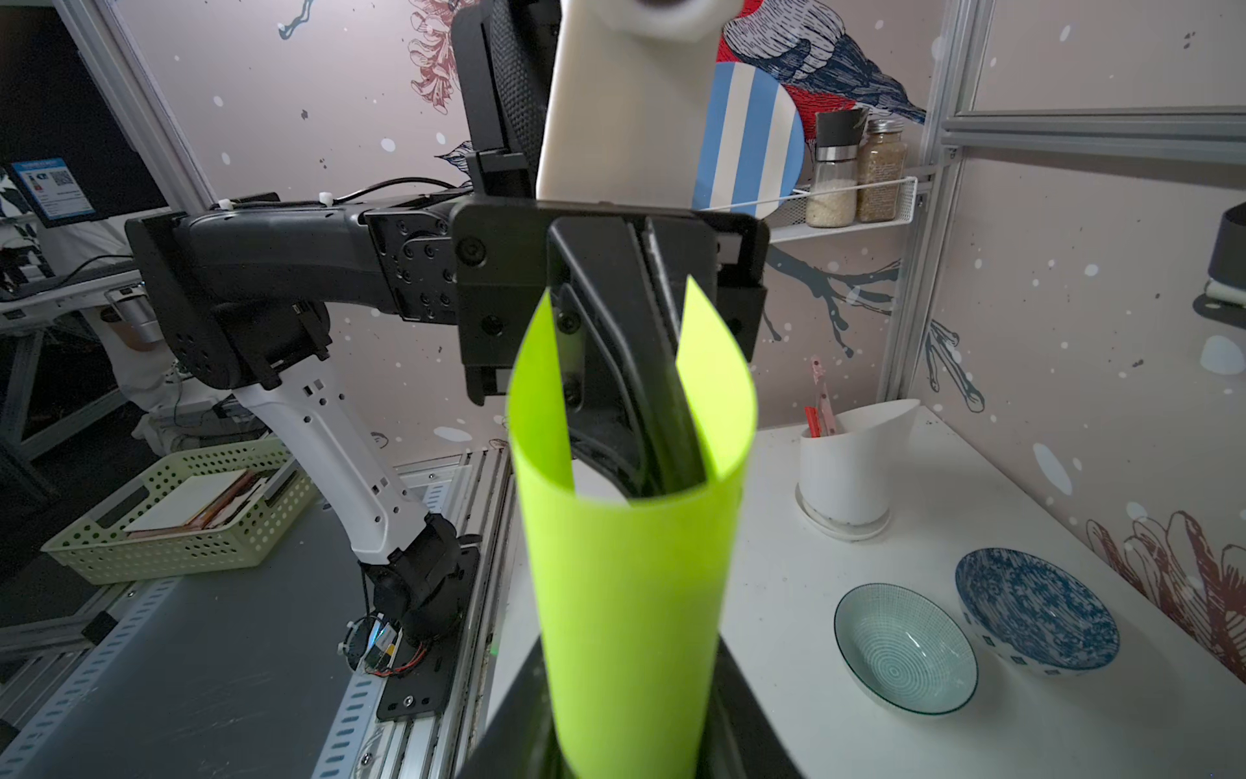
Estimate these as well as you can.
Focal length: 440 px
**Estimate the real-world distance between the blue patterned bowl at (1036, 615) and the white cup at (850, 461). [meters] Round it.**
0.22 meters

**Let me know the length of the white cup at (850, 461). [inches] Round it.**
6 inches

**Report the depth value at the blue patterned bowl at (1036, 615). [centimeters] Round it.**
45 centimeters

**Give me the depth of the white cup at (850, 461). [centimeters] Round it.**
50 centimeters

